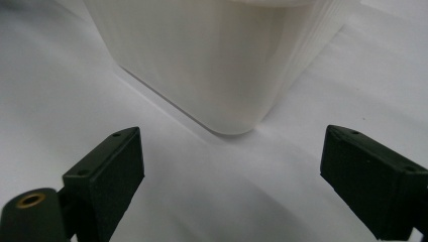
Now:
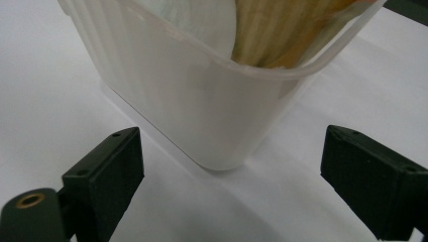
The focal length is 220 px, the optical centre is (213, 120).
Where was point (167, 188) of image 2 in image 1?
[181, 154]
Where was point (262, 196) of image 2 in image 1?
[276, 158]
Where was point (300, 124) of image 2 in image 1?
[310, 92]
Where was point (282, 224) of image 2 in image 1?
[296, 183]
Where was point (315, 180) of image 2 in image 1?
hidden
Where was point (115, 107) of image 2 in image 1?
[128, 85]
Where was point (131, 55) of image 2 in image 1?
[139, 20]
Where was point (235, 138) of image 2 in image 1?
[244, 91]
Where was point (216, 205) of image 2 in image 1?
[230, 168]
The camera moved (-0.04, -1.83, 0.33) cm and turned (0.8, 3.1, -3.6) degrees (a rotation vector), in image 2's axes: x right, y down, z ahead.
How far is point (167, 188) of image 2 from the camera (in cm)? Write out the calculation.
Same point in image 1: (181, 154)
Lens distortion: small
Without the rotation = (181, 154) rotated by (-0.8, -3.1, 3.6) degrees = (166, 155)
Parallax in y = 155 − 188 = -33 px
Pixels from centre = 155 − 120 = 35 px
Depth = (focal length × move down − pixels from centre × move ahead) ÷ parallax = (220 × (-1.83) − 35 × 0.33) ÷ (-33) = (-402.6 − 11.55) ÷ (-33) = -414.15 ÷ (-33) = 12.5 cm
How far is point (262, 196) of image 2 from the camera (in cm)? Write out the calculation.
Same point in image 1: (276, 158)
Lens distortion: small
Without the rotation = (276, 158) rotated by (-0.8, -3.1, 3.6) degrees = (261, 164)
Parallax in y = 164 − 196 = -32 px
Pixels from centre = 164 − 120 = 44 px
Depth = (focal length × move down − pixels from centre × move ahead) ÷ parallax = (220 × (-1.83) − 44 × 0.33) ÷ (-32) = (-402.6 − 14.52) ÷ (-32) = -417.12 ÷ (-32) = 13.0 cm
